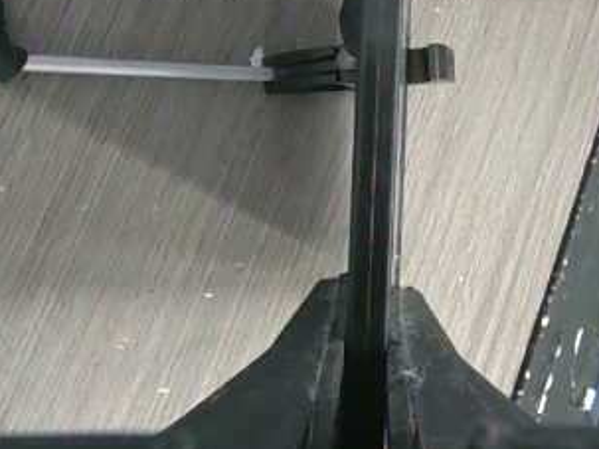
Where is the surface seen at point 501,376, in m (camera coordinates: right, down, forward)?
(0.094, 0.071, 0.393)

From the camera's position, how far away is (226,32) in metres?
0.295

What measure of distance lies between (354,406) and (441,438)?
1.4 cm

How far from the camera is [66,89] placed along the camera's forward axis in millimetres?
265

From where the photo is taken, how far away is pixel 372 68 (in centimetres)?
10.7

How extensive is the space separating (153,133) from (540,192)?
201 millimetres

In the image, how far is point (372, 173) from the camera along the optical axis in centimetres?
10.9

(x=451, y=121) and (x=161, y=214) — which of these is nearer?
(x=161, y=214)

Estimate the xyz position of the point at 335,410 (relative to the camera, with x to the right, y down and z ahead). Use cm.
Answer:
(0.4, 2.0, 9.2)

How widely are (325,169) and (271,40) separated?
5.2cm

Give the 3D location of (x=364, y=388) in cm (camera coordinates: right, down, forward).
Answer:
(0.8, 1.8, 9.6)

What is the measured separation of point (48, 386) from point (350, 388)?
0.194 meters

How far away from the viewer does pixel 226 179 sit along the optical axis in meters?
0.300

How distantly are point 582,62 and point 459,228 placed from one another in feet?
0.381

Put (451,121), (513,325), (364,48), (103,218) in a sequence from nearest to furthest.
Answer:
(364,48) → (103,218) → (451,121) → (513,325)

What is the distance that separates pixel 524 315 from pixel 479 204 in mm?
63

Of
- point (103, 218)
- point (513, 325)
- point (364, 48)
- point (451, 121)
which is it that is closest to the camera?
point (364, 48)

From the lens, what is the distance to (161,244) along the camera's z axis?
0.943 feet

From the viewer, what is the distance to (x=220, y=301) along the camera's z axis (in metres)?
0.303

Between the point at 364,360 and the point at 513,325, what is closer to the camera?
the point at 364,360

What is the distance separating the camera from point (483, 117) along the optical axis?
0.373 m

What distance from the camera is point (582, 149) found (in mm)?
417

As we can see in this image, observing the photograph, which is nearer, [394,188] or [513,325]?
[394,188]
